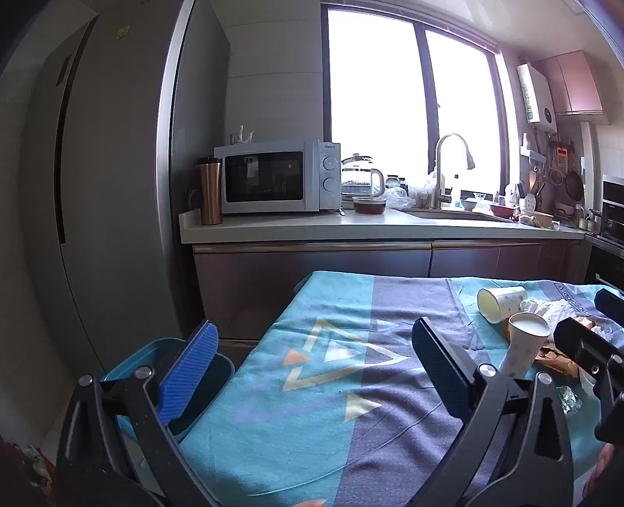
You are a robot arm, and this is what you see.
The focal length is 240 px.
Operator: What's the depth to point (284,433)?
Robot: I'd say 16.2 cm.
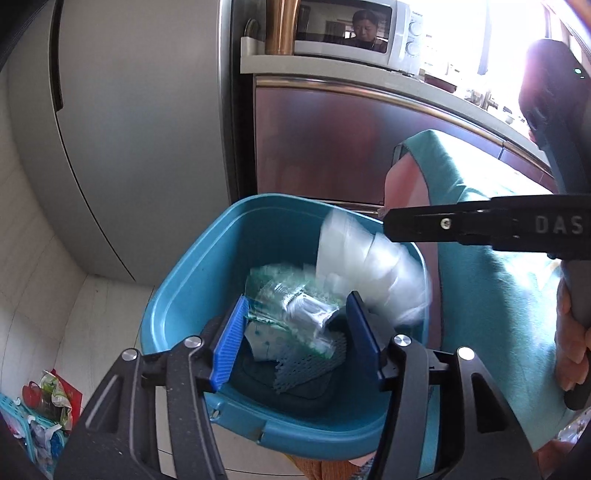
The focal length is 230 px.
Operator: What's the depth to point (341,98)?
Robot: I'd say 41.4 cm.
